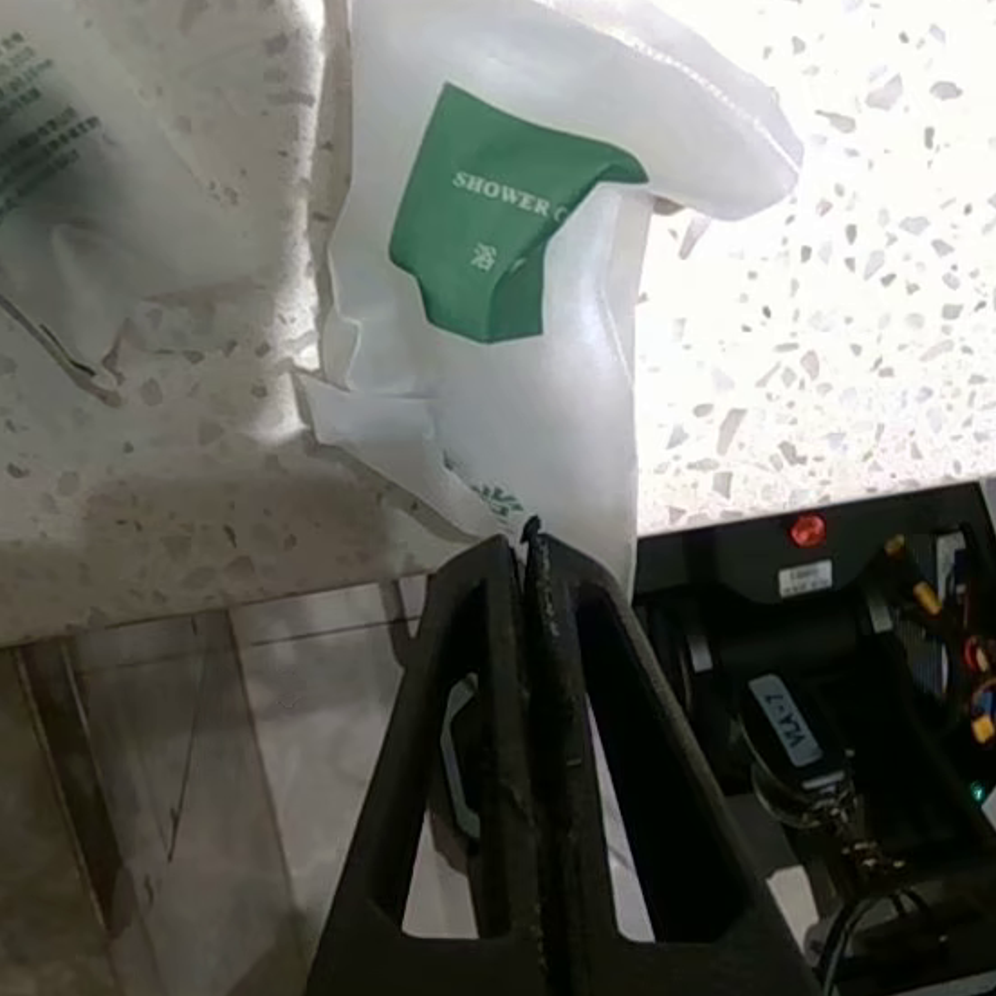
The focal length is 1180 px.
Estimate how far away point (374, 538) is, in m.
0.196
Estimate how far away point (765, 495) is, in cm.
20.0
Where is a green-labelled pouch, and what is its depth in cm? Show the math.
Position in the image: (493, 295)
Edges: (465, 337), (545, 127)
Size in pixels = sqrt((545 - 465)^2 + (337 - 127)^2) = 225 px
Physical size ≈ 2.6 cm
Depth = focal length * physical size / size in pixels = 1180 * 2.6 / 225 = 13.6 cm
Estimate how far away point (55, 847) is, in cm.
52.8
